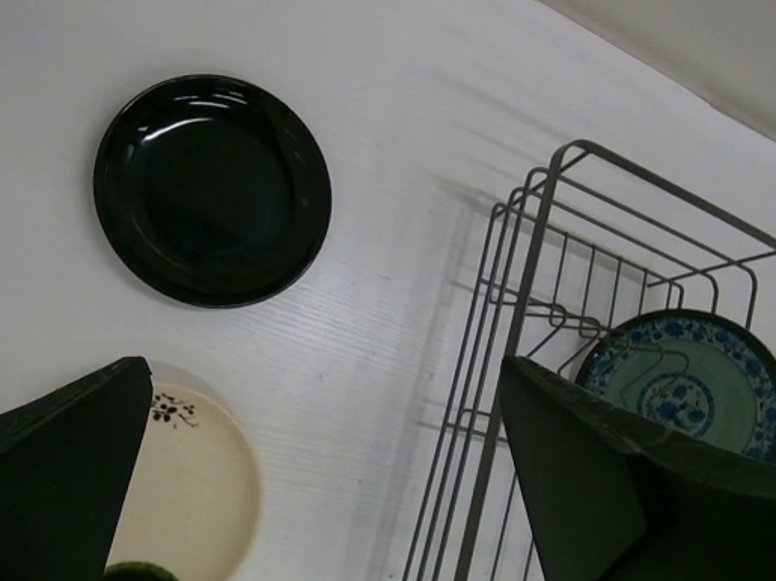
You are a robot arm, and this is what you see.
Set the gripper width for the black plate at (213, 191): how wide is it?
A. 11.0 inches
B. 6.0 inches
B
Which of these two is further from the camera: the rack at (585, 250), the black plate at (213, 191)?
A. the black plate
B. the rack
B
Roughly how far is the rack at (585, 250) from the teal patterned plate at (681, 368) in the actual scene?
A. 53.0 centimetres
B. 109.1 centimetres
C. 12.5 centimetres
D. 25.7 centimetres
C
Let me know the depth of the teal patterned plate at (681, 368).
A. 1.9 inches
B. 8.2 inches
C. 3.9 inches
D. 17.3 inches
D
